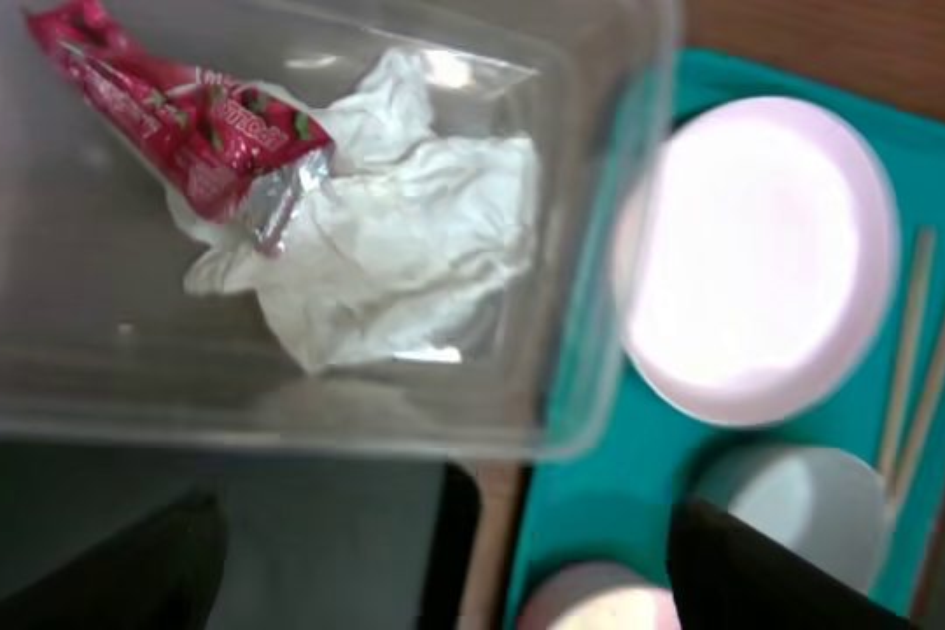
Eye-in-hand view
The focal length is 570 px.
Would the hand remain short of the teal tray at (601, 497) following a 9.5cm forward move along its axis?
Yes
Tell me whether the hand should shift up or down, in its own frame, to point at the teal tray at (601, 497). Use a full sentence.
In the gripper's own frame, pointing straight at the teal tray at (601, 497) requires the gripper to move down.
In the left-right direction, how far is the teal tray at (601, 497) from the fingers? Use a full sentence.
Seen from the wrist camera, the teal tray at (601, 497) is offset from the fingertips by 9.2cm right.
